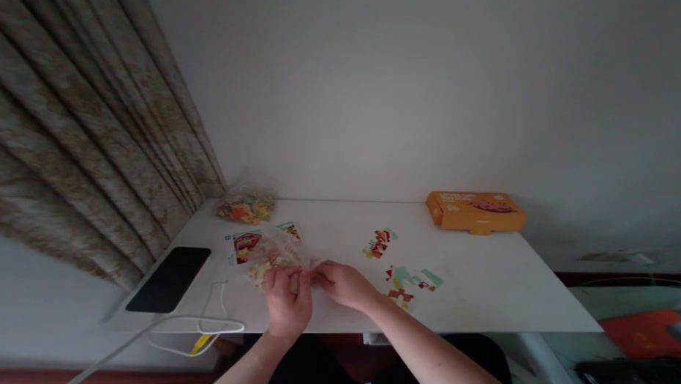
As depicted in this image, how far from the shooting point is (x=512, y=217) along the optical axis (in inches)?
23.90

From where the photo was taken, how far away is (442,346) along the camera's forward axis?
27.2 centimetres

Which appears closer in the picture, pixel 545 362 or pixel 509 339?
pixel 545 362

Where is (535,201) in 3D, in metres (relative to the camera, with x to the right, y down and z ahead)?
(0.697, 0.050, 0.812)

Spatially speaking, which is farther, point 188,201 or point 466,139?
point 466,139

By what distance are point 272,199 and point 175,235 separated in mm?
266

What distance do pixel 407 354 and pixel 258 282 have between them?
298mm

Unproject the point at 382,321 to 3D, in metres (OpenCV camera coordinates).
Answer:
(0.063, 0.258, 0.308)

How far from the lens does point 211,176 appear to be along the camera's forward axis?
0.632 meters

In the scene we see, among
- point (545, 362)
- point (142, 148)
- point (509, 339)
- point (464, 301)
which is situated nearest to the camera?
point (464, 301)

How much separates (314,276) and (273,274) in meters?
0.088

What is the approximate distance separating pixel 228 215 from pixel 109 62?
1.343 ft

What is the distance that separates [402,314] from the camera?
0.315m

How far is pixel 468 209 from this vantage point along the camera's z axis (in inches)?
24.13

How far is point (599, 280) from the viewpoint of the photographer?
1.120 m

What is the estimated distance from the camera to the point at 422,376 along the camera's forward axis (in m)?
0.258

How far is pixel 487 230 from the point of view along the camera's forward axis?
599 mm

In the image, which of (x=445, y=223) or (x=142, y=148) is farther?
(x=445, y=223)

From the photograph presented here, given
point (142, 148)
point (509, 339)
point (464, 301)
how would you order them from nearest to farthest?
point (464, 301), point (142, 148), point (509, 339)

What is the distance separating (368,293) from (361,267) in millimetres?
148

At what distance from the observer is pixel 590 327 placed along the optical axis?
378 mm

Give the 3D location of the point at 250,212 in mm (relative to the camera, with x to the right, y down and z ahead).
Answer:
(-236, 73, 593)

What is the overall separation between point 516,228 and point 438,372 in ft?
1.755
